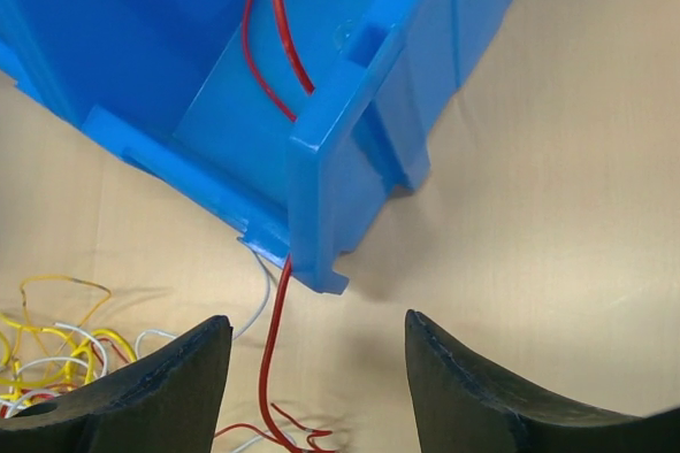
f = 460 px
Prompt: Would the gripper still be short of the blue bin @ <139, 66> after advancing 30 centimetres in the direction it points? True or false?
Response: False

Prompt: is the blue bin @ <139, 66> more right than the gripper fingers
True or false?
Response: False

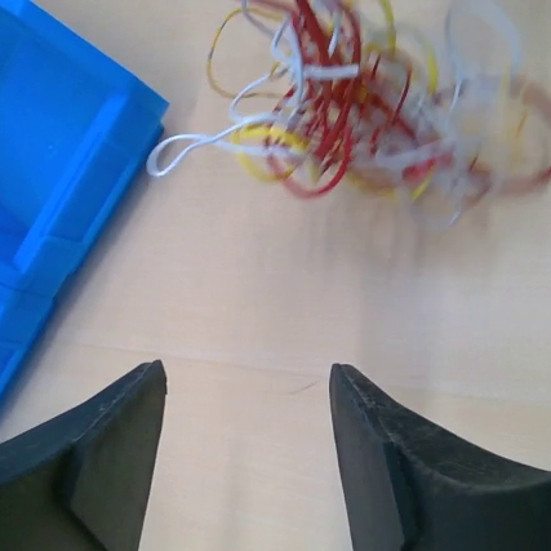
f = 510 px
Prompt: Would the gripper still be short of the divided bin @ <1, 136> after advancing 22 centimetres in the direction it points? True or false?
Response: True

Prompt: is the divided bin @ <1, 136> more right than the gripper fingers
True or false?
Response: False

